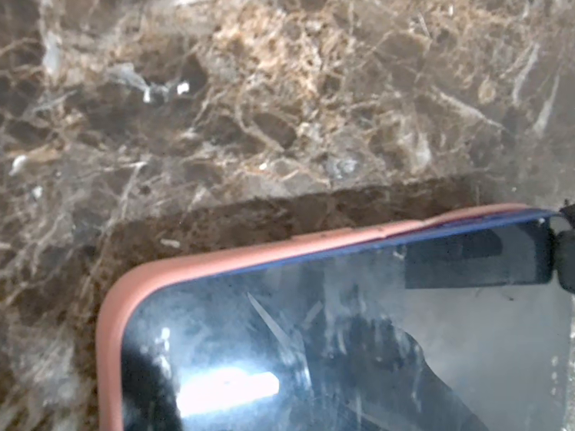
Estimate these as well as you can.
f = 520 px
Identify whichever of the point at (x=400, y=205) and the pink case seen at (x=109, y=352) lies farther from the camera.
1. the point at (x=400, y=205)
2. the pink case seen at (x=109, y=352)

1

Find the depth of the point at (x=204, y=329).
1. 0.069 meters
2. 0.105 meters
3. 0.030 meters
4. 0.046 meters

2

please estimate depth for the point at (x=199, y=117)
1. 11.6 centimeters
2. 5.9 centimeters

1

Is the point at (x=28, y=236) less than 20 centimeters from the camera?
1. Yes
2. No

1

